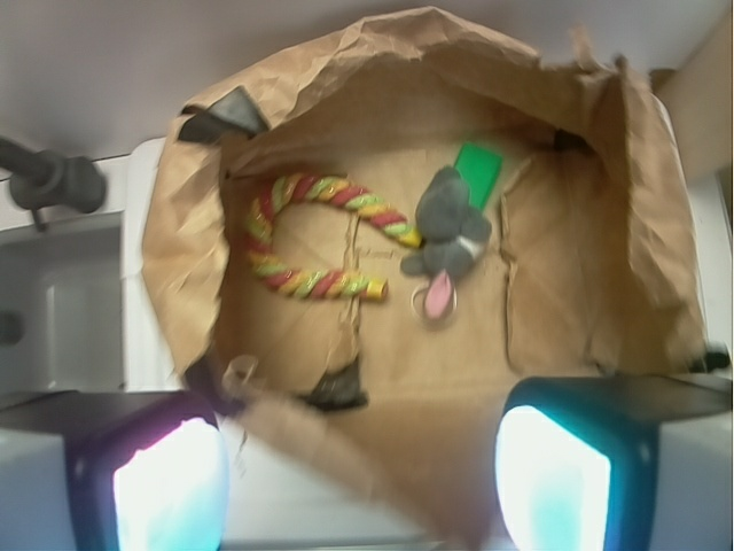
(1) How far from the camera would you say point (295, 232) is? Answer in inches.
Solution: ~10.5 inches
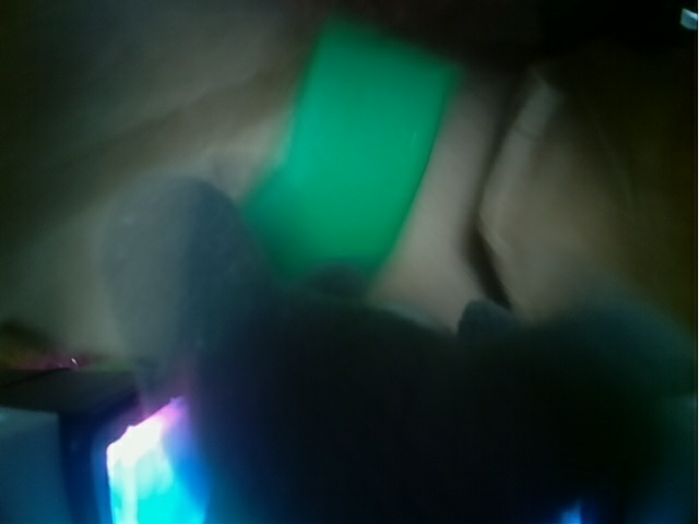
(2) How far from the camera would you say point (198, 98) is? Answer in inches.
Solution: ~3.2 inches
